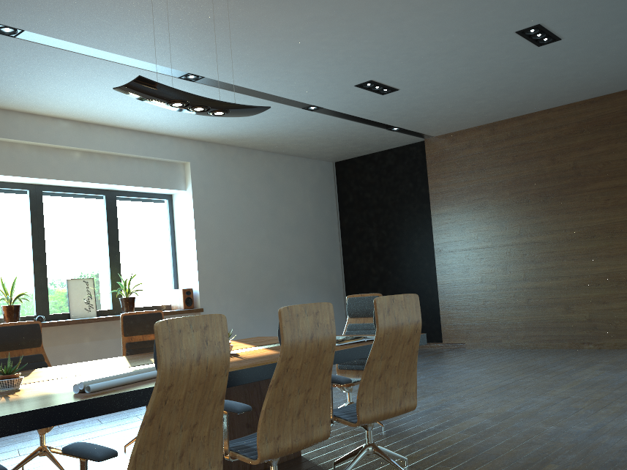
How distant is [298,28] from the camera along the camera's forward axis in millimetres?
6318

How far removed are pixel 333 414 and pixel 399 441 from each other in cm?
131

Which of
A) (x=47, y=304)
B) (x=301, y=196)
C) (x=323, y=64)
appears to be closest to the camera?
(x=323, y=64)

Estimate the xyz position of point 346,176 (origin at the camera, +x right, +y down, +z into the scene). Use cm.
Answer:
(64, -114, 1285)

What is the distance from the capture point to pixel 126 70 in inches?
276

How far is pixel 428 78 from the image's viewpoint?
823 centimetres

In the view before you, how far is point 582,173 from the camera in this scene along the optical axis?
992 cm

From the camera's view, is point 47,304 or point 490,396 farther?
point 47,304

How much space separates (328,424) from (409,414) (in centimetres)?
264

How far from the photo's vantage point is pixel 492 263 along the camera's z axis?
35.4ft

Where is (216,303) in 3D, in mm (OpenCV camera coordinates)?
(-1539, 1090, 10242)

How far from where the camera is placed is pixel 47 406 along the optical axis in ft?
8.48

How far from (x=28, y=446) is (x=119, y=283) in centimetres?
382

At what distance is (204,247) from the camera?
10181 millimetres

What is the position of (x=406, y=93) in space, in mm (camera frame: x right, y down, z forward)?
(1236, -1885, 8770)

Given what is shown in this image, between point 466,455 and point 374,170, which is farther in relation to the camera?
point 374,170

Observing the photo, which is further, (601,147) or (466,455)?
(601,147)

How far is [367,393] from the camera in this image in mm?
3741

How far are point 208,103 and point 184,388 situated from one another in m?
2.57

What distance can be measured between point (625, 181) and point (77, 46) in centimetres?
759

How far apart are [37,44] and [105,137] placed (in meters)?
2.95

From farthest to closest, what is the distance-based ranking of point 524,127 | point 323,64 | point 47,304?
point 524,127, point 47,304, point 323,64

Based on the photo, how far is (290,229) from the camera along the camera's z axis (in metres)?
11.8
